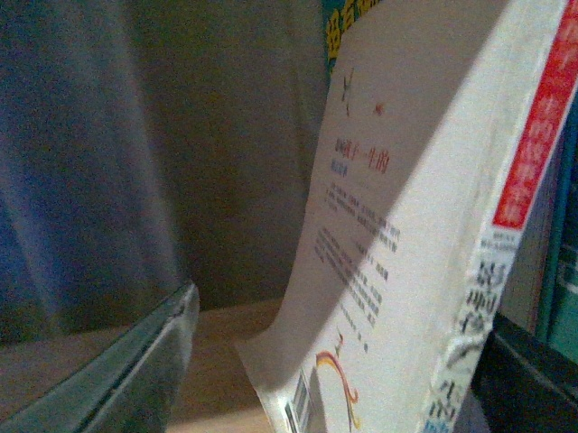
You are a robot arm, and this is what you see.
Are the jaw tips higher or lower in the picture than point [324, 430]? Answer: higher
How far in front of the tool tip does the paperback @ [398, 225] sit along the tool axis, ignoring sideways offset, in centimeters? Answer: 1.2 cm
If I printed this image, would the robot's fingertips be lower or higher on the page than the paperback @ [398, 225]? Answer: lower
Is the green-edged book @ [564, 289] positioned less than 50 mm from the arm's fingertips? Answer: no
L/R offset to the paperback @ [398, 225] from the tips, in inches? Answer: right by 0.9 in
